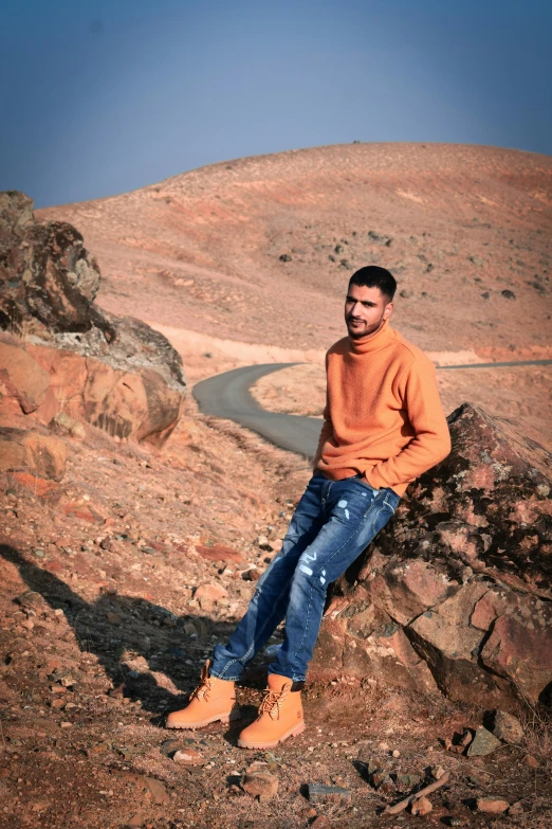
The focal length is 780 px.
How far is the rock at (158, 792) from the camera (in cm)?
372.4
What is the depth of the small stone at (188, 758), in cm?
414.1
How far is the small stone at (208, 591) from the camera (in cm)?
783.6
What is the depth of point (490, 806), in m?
3.691
